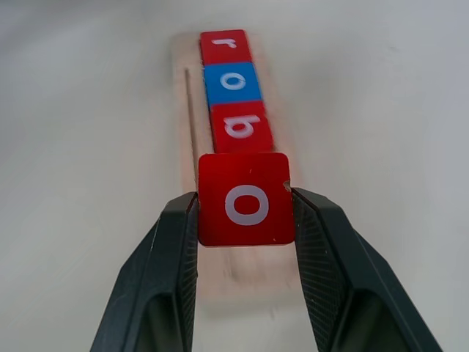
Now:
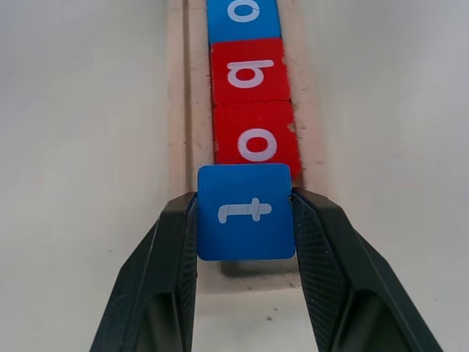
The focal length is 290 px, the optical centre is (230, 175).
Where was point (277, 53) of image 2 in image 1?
[261, 111]
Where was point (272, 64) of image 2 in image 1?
[258, 119]
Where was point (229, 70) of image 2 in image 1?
[226, 124]
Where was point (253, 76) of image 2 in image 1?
[244, 128]
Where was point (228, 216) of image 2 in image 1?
moved
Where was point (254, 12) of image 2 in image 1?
[242, 83]
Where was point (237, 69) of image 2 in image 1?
[231, 123]
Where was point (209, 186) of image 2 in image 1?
moved
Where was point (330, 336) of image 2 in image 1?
on the gripper
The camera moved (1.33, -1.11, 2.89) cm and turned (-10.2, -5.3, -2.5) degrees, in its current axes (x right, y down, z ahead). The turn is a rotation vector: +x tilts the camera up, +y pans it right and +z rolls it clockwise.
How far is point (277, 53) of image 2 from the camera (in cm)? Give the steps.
In image 1: (261, 111)
Lens distortion: small
Corrected for the turn = (261, 111) rotated by (10.2, 5.3, 2.5) degrees = (295, 55)
Shift in x = 295 - 277 = 18 px
Pixels from centre = 295 - 230 = 65 px
Depth = (focal length * move right - pixels from centre * move ahead) / shift = (290 * 1.33 - 65 * 2.89) / 18 = (385.7 - 187.85) / 18 = 197.85 / 18 = 11.0 cm
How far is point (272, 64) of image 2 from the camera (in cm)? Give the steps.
In image 1: (258, 119)
Lens distortion: small
Corrected for the turn = (258, 119) rotated by (10.2, 5.3, 2.5) degrees = (291, 64)
Shift in x = 291 - 272 = 19 px
Pixels from centre = 291 - 230 = 61 px
Depth = (focal length * move right - pixels from centre * move ahead) / shift = (290 * 1.33 - 61 * 2.89) / 19 = (385.7 - 176.29) / 19 = 209.41 / 19 = 11.0 cm
